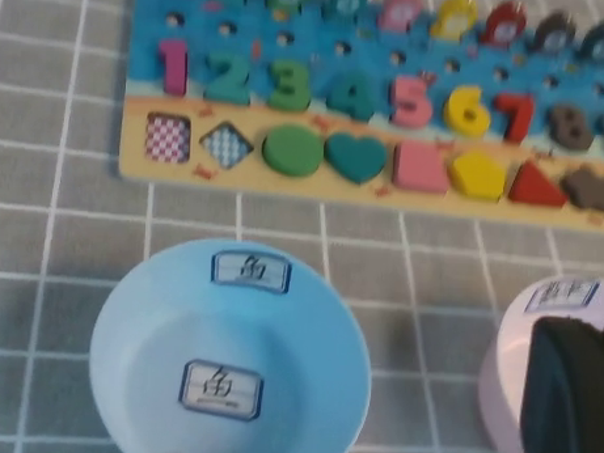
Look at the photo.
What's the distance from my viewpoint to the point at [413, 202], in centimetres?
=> 49.3cm
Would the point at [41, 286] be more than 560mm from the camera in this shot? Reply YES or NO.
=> NO
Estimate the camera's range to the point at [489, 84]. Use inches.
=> 22.8in
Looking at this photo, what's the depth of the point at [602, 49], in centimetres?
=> 62.0cm
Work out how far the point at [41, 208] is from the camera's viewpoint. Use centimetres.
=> 42.1cm
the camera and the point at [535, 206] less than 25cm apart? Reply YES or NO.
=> NO
